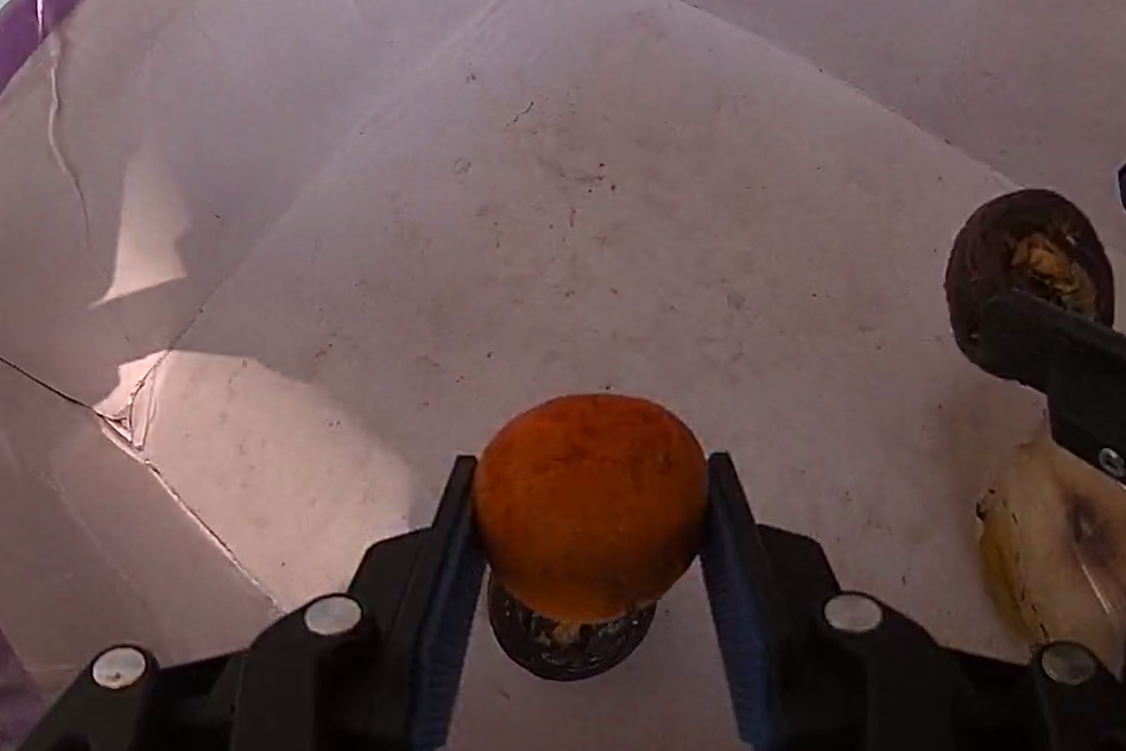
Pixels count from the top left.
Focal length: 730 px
> What's the camera depth reading for the orange at pixel (588, 490) in centimeters?
approximately 9.7 cm
> Teleop here, how wide is the orange at pixel (588, 490) so I can set the jaws in centimeters?
approximately 3.3 cm
